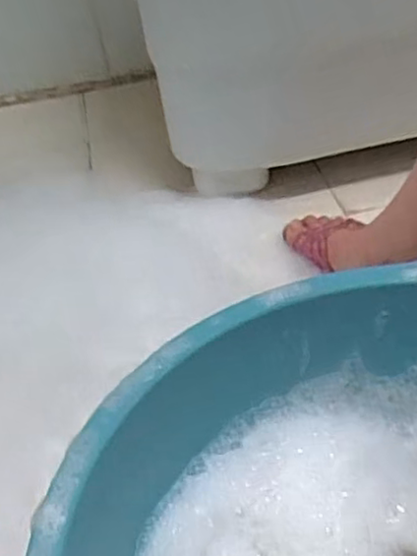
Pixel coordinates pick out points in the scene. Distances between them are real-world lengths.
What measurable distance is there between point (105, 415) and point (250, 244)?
43.1 cm

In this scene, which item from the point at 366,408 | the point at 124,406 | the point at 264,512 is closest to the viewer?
the point at 124,406

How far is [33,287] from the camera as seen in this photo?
2.318 ft

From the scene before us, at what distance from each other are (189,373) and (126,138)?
77.0cm

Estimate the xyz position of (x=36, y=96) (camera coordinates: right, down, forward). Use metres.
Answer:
(-0.259, -0.271, 1.033)

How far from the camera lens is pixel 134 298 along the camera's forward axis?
712 millimetres

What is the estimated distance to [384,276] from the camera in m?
0.432

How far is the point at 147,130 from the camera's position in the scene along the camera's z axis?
1.115 meters

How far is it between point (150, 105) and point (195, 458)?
0.765 metres

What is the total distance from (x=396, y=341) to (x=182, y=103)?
1.242 feet

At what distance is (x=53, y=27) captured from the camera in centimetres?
98.7

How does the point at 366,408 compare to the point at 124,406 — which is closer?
the point at 124,406

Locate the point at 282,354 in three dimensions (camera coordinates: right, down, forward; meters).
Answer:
(0.049, 0.051, 0.443)

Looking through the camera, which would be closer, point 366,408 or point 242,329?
point 242,329

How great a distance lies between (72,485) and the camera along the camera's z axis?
1.093ft

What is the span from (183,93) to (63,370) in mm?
306

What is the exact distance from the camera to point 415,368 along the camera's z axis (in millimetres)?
464

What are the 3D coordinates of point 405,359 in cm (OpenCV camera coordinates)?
(13.6, 5.6, 46.1)

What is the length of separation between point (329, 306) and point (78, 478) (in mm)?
194

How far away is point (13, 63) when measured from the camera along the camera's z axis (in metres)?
1.049

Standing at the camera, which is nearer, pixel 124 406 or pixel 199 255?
pixel 124 406

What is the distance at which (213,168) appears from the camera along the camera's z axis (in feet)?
2.627

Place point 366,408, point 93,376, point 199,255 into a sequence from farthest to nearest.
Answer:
point 199,255 → point 93,376 → point 366,408
